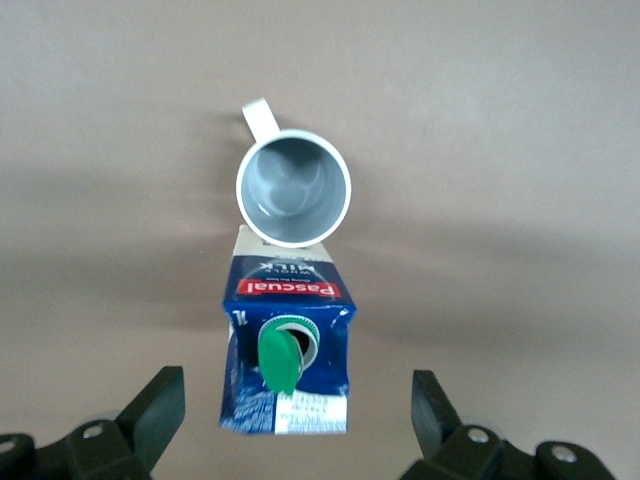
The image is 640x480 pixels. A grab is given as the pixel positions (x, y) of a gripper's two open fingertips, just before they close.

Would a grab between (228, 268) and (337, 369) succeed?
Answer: No

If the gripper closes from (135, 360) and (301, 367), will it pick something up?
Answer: No

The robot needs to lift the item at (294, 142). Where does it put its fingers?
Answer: [[204, 317], [362, 326]]

